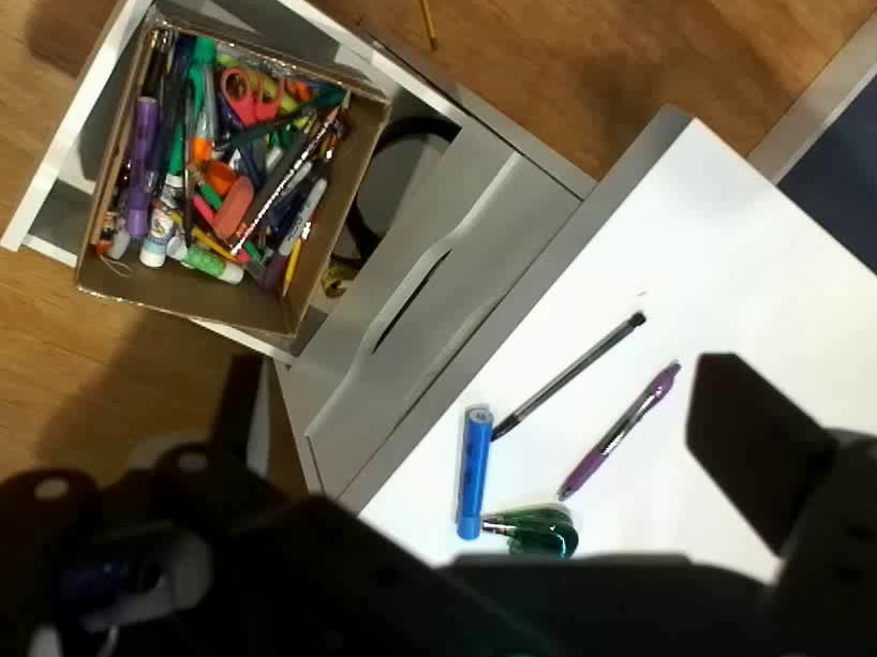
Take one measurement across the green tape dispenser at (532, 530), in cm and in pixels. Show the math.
Physical span ≈ 7.5 cm
Edges: (481, 530), (576, 530)
Apparent span = 576 − 481 = 95 px
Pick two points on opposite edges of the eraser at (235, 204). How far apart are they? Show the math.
Physical span ≈ 5.9 cm
Edges: (219, 237), (249, 178)
Apparent span = √((249 − 219)² + (237 − 178)²) = 66 px
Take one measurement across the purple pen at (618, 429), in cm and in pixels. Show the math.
Physical span ≈ 13.9 cm
Edges: (559, 495), (679, 364)
Apparent span = √((679 − 559)² + (495 − 364)²) = 178 px
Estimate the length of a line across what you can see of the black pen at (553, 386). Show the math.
Physical span ≈ 13.6 cm
Edges: (492, 436), (642, 315)
Apparent span = √((642 − 492)² + (436 − 315)²) = 193 px
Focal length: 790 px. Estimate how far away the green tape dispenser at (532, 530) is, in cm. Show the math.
Distance from the camera = focal length × physical span ÷ apparent span = 790 × 7.5 ÷ 95 = 62.4 cm
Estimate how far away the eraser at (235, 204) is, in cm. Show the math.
Distance from the camera = focal length × physical span ÷ apparent span = 790 × 5.9 ÷ 66 = 70.6 cm
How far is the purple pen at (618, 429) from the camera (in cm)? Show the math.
Distance from the camera = focal length × physical span ÷ apparent span = 790 × 13.9 ÷ 178 = 61.7 cm
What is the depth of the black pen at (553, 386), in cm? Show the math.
Distance from the camera = focal length × physical span ÷ apparent span = 790 × 13.6 ÷ 193 = 55.7 cm
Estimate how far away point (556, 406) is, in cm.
57.9
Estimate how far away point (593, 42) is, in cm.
122.4
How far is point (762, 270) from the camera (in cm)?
55.4
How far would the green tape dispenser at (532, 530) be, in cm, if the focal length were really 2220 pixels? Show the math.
Distance from the camera = focal length × physical span ÷ apparent span = 2220 × 7.5 ÷ 95 = 175.3 cm
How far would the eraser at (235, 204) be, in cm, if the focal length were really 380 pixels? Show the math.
Distance from the camera = focal length × physical span ÷ apparent span = 380 × 5.9 ÷ 66 = 34.0 cm
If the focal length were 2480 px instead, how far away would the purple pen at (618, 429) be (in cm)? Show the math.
Distance from the camera = focal length × physical span ÷ apparent span = 2480 × 13.9 ÷ 178 = 193.7 cm
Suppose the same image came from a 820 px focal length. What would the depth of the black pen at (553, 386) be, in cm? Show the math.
Distance from the camera = focal length × physical span ÷ apparent span = 820 × 13.6 ÷ 193 = 57.8 cm
